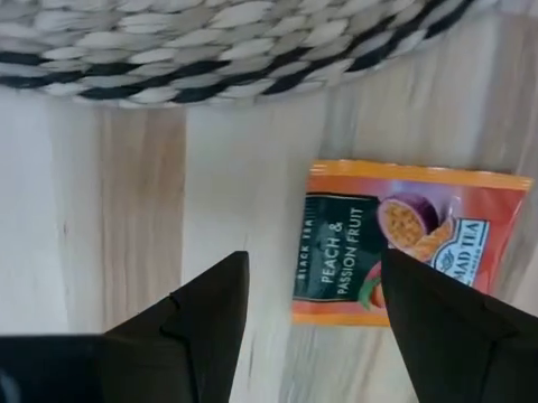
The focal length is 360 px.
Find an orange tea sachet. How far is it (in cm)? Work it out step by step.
Position in the image: (430, 212)
Edges: (300, 239), (501, 256)
Span in pixels = √((501 − 300)² + (256 − 239)²) = 202 px
Real span ≈ 7.7 cm
Distance from the camera = focal length × real span / span in pixels = 360 × 7.7 / 202 = 13.7 cm
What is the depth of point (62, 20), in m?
0.099
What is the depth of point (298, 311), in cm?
14.3
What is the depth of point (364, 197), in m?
0.124
